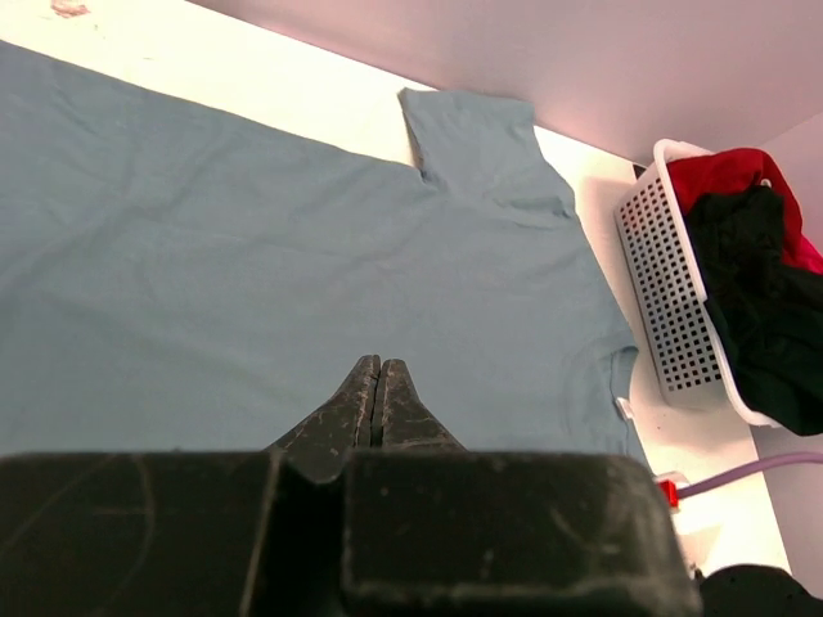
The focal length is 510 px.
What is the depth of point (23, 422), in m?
0.316
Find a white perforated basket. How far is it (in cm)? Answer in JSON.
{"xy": [692, 369], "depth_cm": 56.0}
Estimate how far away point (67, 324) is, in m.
0.344
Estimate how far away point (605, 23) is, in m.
0.537
